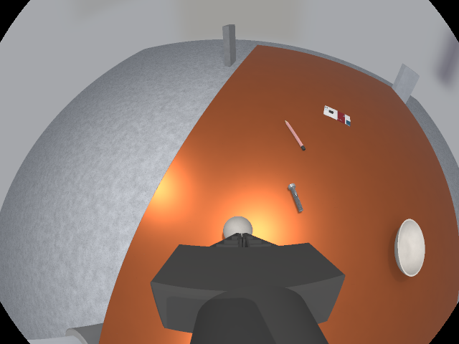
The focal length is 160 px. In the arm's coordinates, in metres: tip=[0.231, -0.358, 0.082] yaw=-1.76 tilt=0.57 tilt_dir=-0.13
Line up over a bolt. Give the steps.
Bolt: pixel (295, 196)
Spot straight below the gripper: (239, 249)
Gap right in the image ≈ 0.090 m
Gap up in the image ≈ 0.077 m
Image right, in the arm's axes = (cos(yaw), sin(yaw)) = (cos(-1.76), sin(-1.76)) = (-0.188, -0.982)
Image up, in the arm's axes = (-sin(yaw), cos(yaw)) = (0.982, -0.188)
Move = gap right × image right + gap up × image up = 0.090 × (-0.188, -0.982) + 0.077 × (0.982, -0.188) = (0.059, -0.103) m
Goal = tip + move = (0.231, -0.358) + (0.059, -0.103) = (0.290, -0.461) m
Distance to move = √(0.059² + (-0.103)²) = 0.119 m
Already lined up (within 0.02 m)? 0.119 ≥ 0.02, so no
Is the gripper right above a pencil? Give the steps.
Pencil: pixel (295, 135)
Spot straight below the gripper: (239, 249)
Gap right in the image ≈ 0.122 m
Gap up in the image ≈ 0.218 m
Image right, in the arm's axes = (cos(yaw), sin(yaw)) = (cos(-1.76), sin(-1.76)) = (-0.188, -0.982)
Image up, in the arm's axes = (-sin(yaw), cos(yaw)) = (0.982, -0.188)
Move = gap right × image right + gap up × image up = 0.122 × (-0.188, -0.982) + 0.218 × (0.982, -0.188) = (0.191, -0.161) m
Goal = tip + move = (0.231, -0.358) + (0.191, -0.161) = (0.422, -0.519) m
Distance to move = √(0.191² + (-0.161)²) = 0.250 m
Lined up (within 0.02 m)? 0.250 ≥ 0.02, so no
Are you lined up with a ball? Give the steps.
Ball: pixel (237, 226)
Spot straight below the gripper: (239, 249)
Gap right in the image ≈ -0.005 m
Gap up in the image ≈ 0.025 m
Image right, in the arm's axes = (cos(yaw), sin(yaw)) = (cos(-1.76), sin(-1.76)) = (-0.188, -0.982)
Image up, in the arm's axes = (-sin(yaw), cos(yaw)) = (0.982, -0.188)
Move = gap right × image right + gap up × image up = -0.005 × (-0.188, -0.982) + 0.025 × (0.982, -0.188) = (0.025, 0.000) m
Goal = tip + move = (0.231, -0.358) + (0.025, 0.000) = (0.256, -0.358) m
Distance to move = √(0.025² + 0.000²) = 0.025 m
Lined up (within 0.02 m)? 0.025 ≥ 0.02, so no
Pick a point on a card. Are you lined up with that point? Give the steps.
Card: pixel (337, 115)
Spot straight below the gripper: (239, 249)
Gap right in the image ≈ 0.285 m
Gap up in the image ≈ 0.318 m
Image right, in the arm's axes = (cos(yaw), sin(yaw)) = (cos(-1.76), sin(-1.76)) = (-0.188, -0.982)
Image up, in the arm's axes = (-sin(yaw), cos(yaw)) = (0.982, -0.188)
Move = gap right × image right + gap up × image up = 0.285 × (-0.188, -0.982) + 0.318 × (0.982, -0.188) = (0.259, -0.340) m
Goal = tip + move = (0.231, -0.358) + (0.259, -0.340) = (0.490, -0.698) m
Distance to move = √(0.259² + (-0.340)²) = 0.427 m
Lined up (within 0.02 m)? 0.427 ≥ 0.02, so no
